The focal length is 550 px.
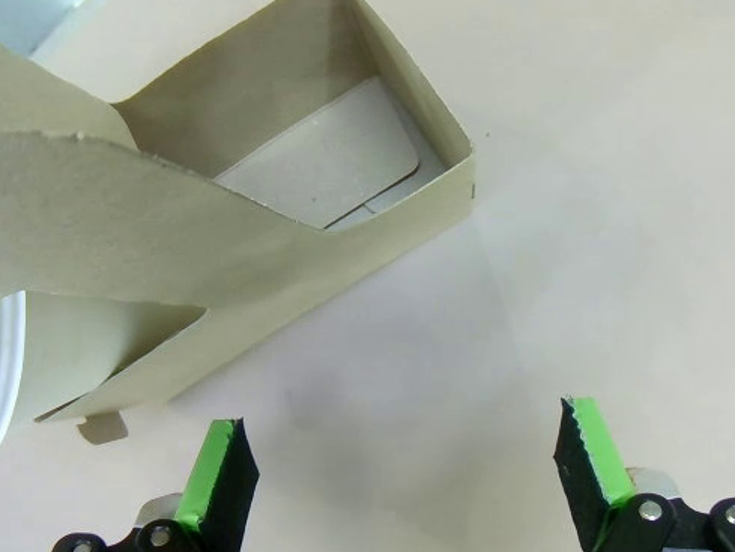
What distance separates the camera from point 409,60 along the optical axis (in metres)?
0.18

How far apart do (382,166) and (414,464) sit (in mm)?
135

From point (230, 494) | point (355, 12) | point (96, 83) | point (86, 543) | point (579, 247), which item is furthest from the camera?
point (96, 83)

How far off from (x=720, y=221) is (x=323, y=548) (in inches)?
9.53

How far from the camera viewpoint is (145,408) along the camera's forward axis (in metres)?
0.26

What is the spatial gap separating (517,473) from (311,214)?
0.15m

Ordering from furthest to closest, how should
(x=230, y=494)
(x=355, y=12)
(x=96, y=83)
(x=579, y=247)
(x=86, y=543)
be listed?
(x=96, y=83), (x=579, y=247), (x=355, y=12), (x=230, y=494), (x=86, y=543)

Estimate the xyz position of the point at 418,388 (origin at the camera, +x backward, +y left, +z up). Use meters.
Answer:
(-0.236, -0.022, -0.050)

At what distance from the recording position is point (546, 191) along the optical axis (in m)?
0.23

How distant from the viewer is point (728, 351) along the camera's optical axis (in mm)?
210

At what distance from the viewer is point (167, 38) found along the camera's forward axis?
277mm

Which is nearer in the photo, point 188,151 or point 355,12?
point 355,12

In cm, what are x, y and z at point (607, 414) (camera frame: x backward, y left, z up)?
(-21.9, -10.5, -6.1)

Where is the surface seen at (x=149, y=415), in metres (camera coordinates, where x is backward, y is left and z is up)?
(-0.259, 0.112, -0.071)

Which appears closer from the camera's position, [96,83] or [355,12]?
[355,12]

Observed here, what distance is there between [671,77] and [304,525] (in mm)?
280

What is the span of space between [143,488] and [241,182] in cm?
16.7

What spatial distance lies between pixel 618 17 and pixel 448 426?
21.5 cm

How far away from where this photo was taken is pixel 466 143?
180 millimetres

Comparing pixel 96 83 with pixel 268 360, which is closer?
pixel 268 360

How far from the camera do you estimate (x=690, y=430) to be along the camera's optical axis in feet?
0.69

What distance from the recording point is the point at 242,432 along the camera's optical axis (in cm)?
13.4

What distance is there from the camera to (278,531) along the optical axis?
0.24 metres
